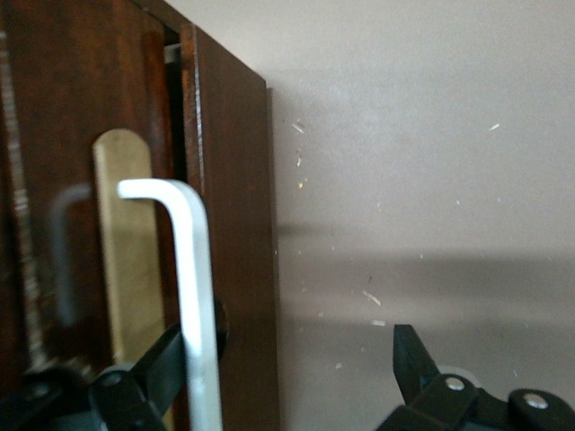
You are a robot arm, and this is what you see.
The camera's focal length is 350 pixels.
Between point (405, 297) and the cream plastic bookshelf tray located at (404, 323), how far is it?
I'd need a view that shows the cream plastic bookshelf tray, and this one doesn't.
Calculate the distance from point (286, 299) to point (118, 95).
0.208 m or so.
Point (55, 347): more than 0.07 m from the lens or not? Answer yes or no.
Yes
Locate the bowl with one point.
This photo doesn't show any bowl.
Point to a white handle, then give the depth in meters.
(200, 296), 0.139 m
